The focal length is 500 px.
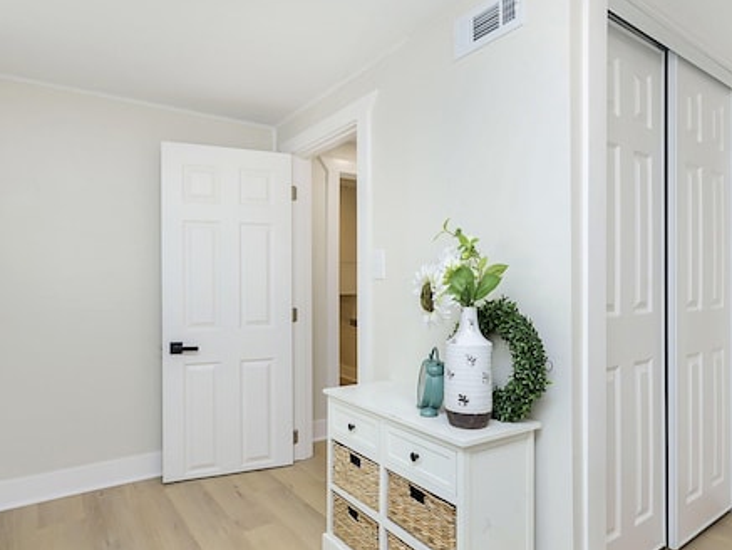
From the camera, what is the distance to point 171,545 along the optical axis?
2.27 meters

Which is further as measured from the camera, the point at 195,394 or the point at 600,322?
the point at 195,394

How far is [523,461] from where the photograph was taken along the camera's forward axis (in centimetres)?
168

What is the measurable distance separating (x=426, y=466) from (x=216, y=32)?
6.74 feet

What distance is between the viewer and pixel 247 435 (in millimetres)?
3183

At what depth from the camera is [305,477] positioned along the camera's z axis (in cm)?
312

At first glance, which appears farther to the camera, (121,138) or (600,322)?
(121,138)

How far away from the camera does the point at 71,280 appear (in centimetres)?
285

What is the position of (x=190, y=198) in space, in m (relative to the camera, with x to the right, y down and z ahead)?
(-1.10, -0.47, 3.03)

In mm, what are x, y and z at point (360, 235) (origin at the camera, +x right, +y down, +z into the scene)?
(-31, -209, 2619)

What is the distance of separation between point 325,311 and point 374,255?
140cm

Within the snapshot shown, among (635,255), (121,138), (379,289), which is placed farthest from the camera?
(121,138)

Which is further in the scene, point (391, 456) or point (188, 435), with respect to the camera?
point (188, 435)

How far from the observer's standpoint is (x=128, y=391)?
304 centimetres

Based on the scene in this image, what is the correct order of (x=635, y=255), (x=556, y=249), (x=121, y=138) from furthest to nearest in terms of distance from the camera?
(x=121, y=138)
(x=635, y=255)
(x=556, y=249)

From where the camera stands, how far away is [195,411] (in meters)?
3.04

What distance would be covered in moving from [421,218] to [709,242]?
1.47 meters

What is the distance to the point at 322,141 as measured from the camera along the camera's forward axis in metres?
3.06

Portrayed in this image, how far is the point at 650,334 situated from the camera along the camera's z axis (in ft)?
7.04

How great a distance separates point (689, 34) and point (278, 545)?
2.93 m

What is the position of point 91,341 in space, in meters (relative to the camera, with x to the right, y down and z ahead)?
(-1.65, 0.40, 2.92)

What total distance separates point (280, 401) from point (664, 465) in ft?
7.06

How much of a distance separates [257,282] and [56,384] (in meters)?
1.30
